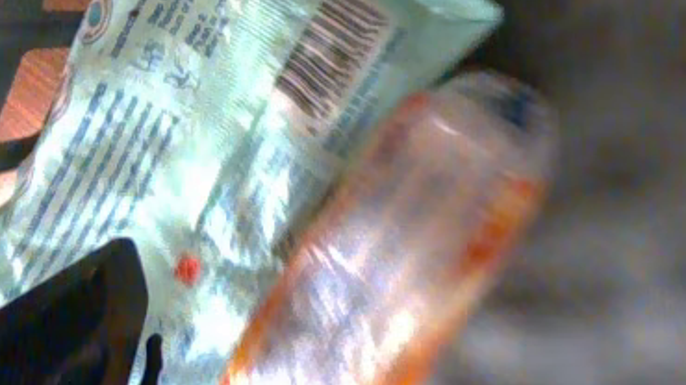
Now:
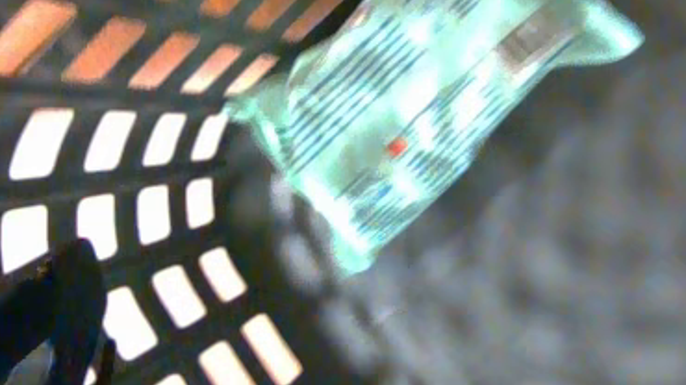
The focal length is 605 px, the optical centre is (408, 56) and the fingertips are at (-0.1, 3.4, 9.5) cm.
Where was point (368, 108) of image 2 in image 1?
[128, 222]
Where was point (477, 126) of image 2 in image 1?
[287, 208]
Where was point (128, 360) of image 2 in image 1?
out of view
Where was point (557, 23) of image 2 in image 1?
[363, 10]
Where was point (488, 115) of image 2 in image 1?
[302, 190]
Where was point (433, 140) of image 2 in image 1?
[234, 244]
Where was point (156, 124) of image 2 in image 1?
out of view
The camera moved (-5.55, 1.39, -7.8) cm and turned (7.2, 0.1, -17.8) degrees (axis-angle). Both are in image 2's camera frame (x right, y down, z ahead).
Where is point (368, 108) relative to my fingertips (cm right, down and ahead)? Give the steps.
In image 1: (128, 222)
Lens distortion: small
Without the rotation = (128, 222) rotated by (-7.2, -0.1, 17.8) degrees = (67, 207)
Parallax in x = 67 - 368 = -301 px
Pixels from centre = 67 - 408 = -341 px
Depth = (focal length · move right - pixels from centre · move ahead) / parallax = (605 · (-5.55) - (-341) · (-7.8)) / (-301) = (-3357.75 - 2659.8) / (-301) = -6017.55 / (-301) = 20.0 cm
Right of the camera = (x - centre x) · depth / focal length = (368 - 408) · 20.0 / 605 = -1.3 cm
Down from the camera = (y - centre y) · depth / focal length = (108 - 56) · 20.0 / 605 = 1.7 cm
From the fingertips = (right, down, depth) - fingertips = (-1.3, 1.7, 20.0) - (-0.1, 3.4, 9.5) = (-1.2, -1.7, 10.5) cm
Is that point where the fingertips would close? no
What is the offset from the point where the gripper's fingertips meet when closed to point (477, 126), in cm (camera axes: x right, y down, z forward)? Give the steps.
In image 1: (287, 208)
Lens distortion: small
Without the rotation = (287, 208) rotated by (-7.2, -0.1, 17.8) degrees = (227, 244)
Parallax in x = 227 - 477 = -250 px
Pixels from centre = 227 - 408 = -181 px
Depth = (focal length · move right - pixels from centre · move ahead) / parallax = (605 · (-5.55) - (-181) · (-7.8)) / (-250) = (-3357.75 - 1411.8) / (-250) = -4769.55 / (-250) = 19.1 cm
Right of the camera = (x - centre x) · depth / focal length = (477 - 408) · 19.1 / 605 = 2.2 cm
Down from the camera = (y - centre y) · depth / focal length = (126 - 56) · 19.1 / 605 = 2.2 cm
From the fingertips = (right, down, depth) - fingertips = (2.2, 2.2, 19.1) - (-0.1, 3.4, 9.5) = (2.3, -1.2, 9.6) cm
Is that point where the fingertips would close? no
